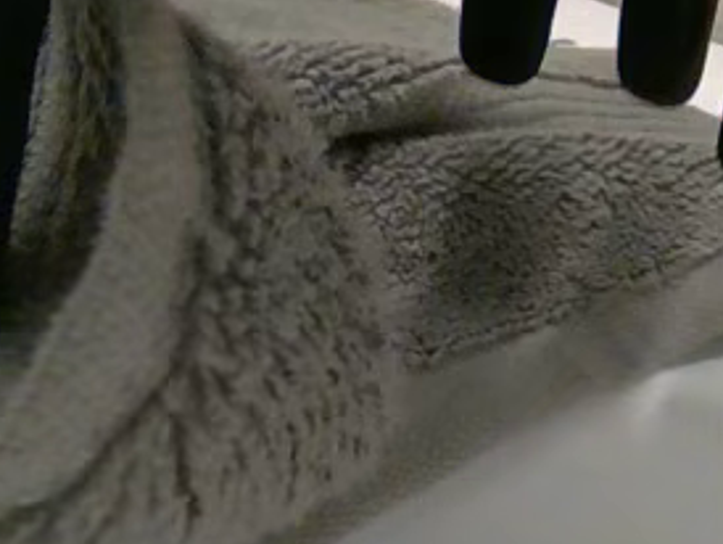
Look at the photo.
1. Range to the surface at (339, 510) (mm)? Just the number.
145
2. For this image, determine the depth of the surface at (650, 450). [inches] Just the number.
6.8
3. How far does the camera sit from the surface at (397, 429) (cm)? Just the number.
15.8
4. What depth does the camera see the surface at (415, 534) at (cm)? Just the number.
14.3
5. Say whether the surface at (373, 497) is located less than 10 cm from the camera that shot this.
no
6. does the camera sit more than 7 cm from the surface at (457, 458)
yes
